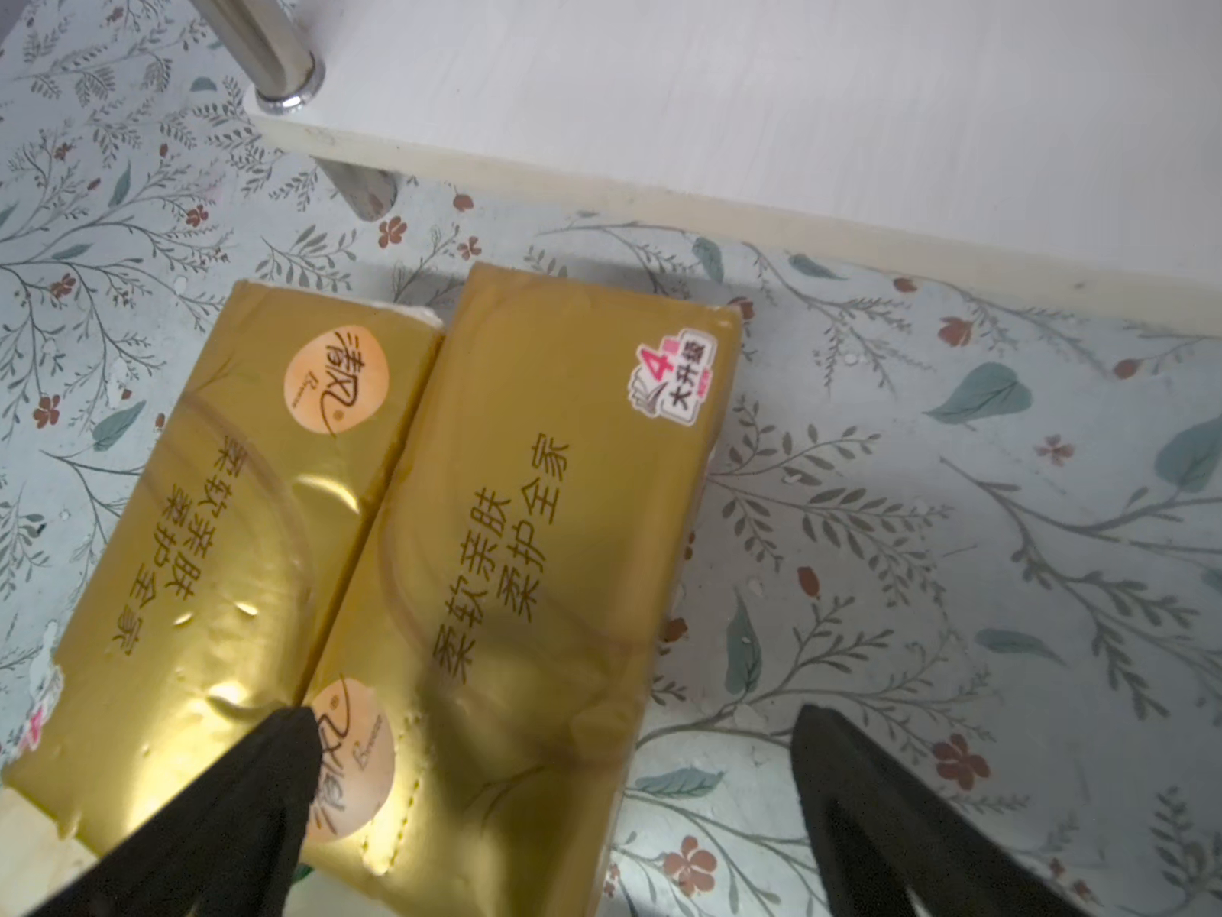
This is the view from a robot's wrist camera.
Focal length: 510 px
Can you measure the sticker located at x=339, y=367 to the shiny gold tissue pack located at x=471, y=676? Tell me briefly. -> 9.1 cm
Is the sticker located at x=339, y=367 small enough across to fit a 1.8 cm opening? (Y/N) -> N
Okay, the sticker located at x=339, y=367 versus the shiny gold tissue pack located at x=471, y=676: which one's closer to the camera? Answer in a sentence. -> Pretty sure it's the shiny gold tissue pack.
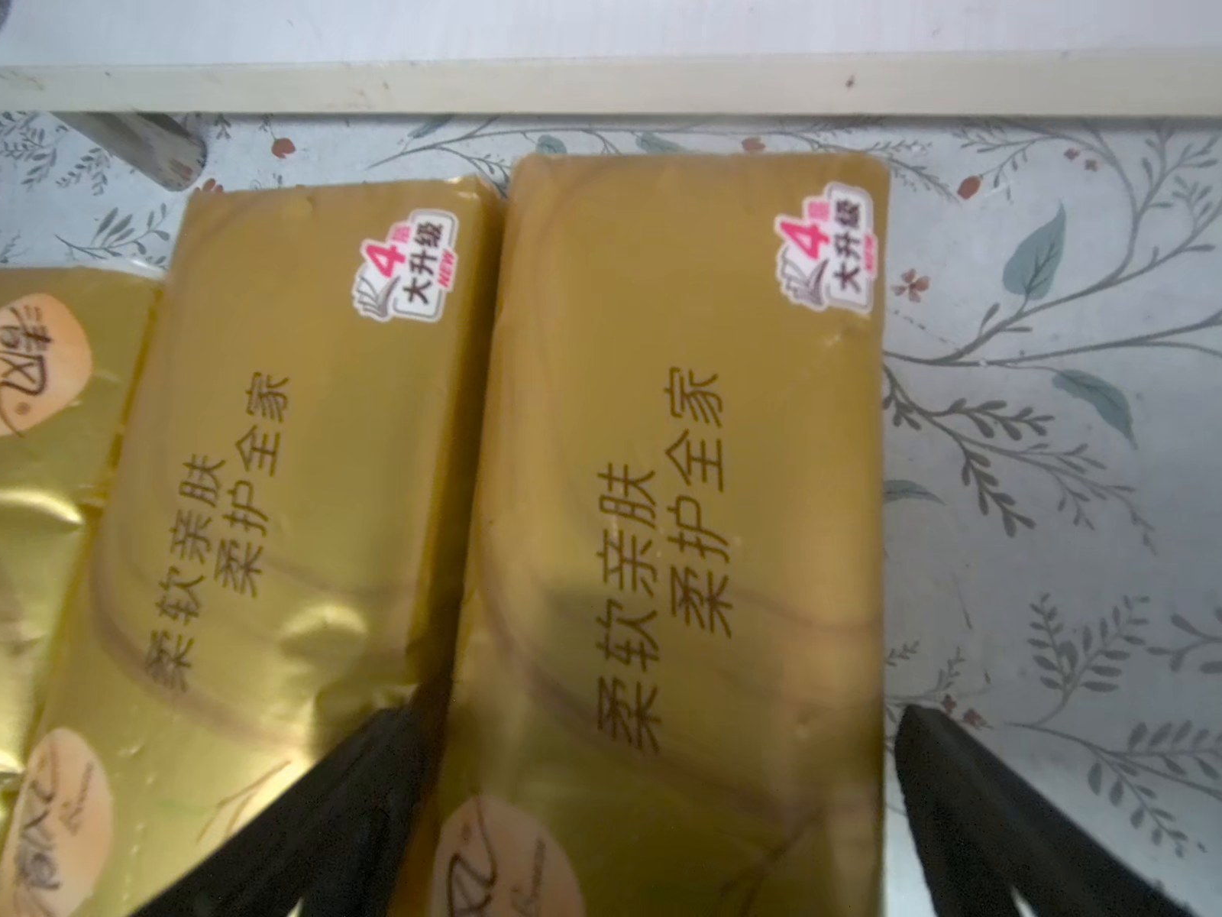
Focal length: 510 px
Can you measure the gold tissue pack located at x=264, y=603 to the sticker located at x=829, y=243? Tell me briefly. -> 12.5 cm
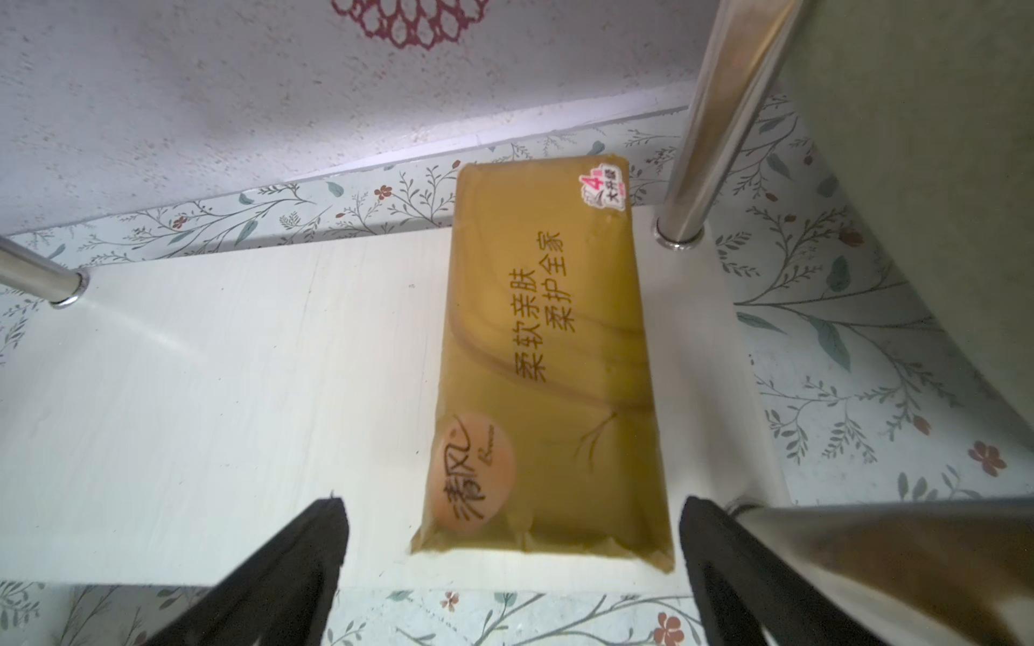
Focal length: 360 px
Can you measure the post located at x=752, y=30 to the sticker located at x=601, y=184? Tell me briefly. -> 6.9 cm
